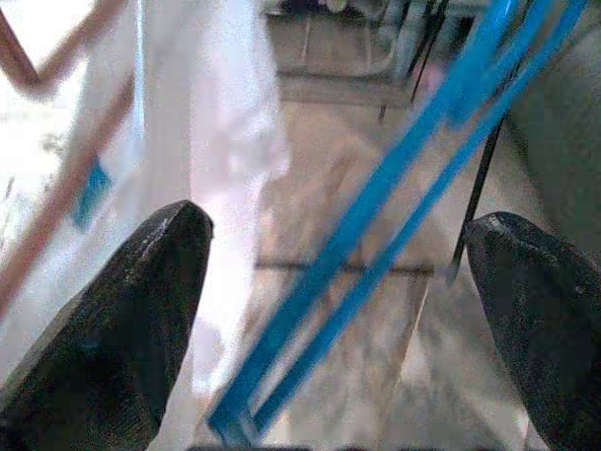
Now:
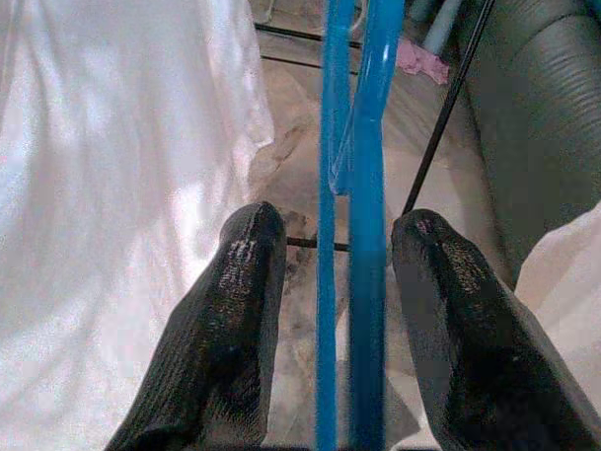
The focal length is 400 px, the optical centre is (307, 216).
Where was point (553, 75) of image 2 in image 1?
[595, 82]
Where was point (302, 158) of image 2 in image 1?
[352, 188]
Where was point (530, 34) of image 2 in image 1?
[564, 47]
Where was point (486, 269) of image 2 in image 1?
on the gripper
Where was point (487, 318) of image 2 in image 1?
on the gripper
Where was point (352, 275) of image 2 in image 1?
on the gripper
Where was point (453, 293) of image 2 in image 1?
on the gripper
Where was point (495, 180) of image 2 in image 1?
[549, 191]
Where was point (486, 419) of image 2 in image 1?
on the gripper
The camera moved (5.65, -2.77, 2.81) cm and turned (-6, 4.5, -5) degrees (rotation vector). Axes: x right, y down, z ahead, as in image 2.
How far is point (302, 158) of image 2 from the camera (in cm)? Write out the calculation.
In image 1: (352, 188)
Lens distortion: small
Corrected for the turn = (352, 188) rotated by (6, -4.5, 5) degrees = (325, 148)
Disparity in x = 325 - 302 = 23 px
Pixels from centre = 325 - 307 = 18 px
Depth = (focal length * move right - pixels from centre * move ahead) / disparity = (400 * 5.65 - 18 * 2.81) / 23 = (2260 - 50.58) / 23 = 2209.42 / 23 = 96.1 cm
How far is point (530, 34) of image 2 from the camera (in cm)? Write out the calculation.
In image 1: (564, 47)
Lens distortion: small
Corrected for the turn = (564, 47) rotated by (6, -4.5, 5) degrees = (548, 27)
Disparity in x = 548 - 530 = 18 px
Pixels from centre = 548 - 307 = 241 px
Depth = (focal length * move right - pixels from centre * move ahead) / disparity = (400 * 5.65 - 241 * 2.81) / 18 = (2260 - 677.21) / 18 = 1582.79 / 18 = 87.9 cm
